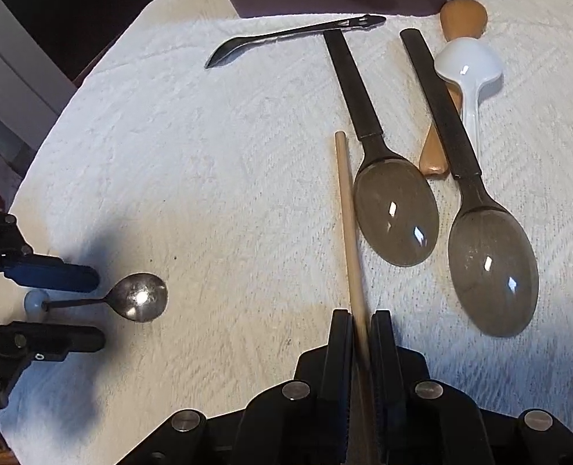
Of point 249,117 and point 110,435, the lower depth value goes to point 110,435.
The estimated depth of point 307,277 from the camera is 14.3 centimeters.
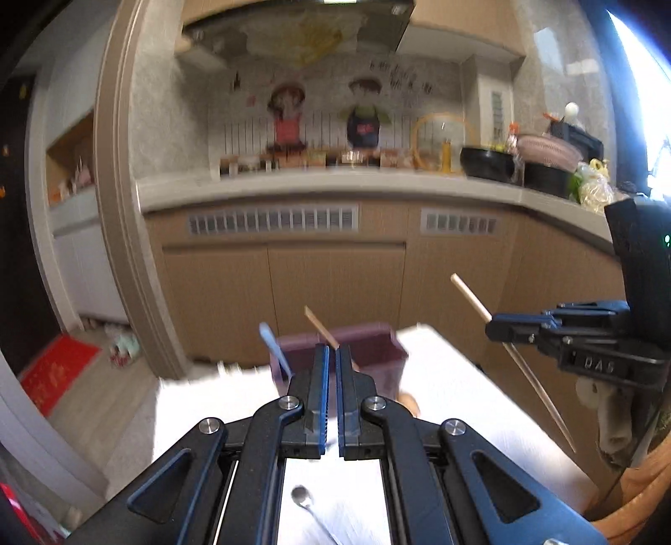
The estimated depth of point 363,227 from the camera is 76.9 centimeters.
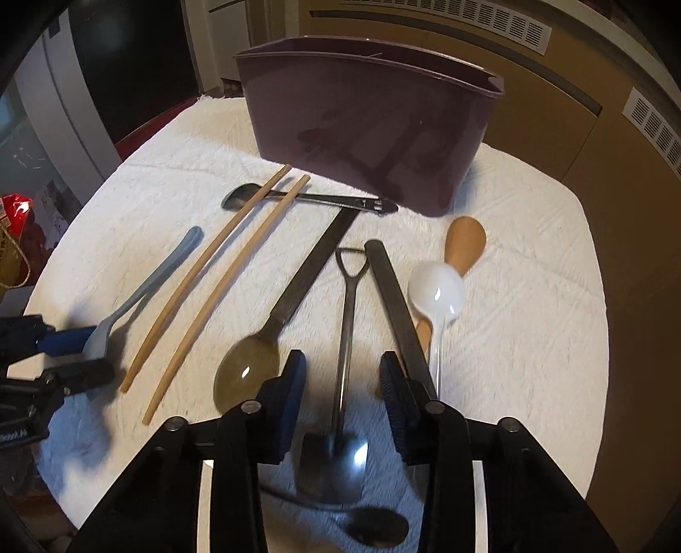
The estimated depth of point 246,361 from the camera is 13.0 centimeters.
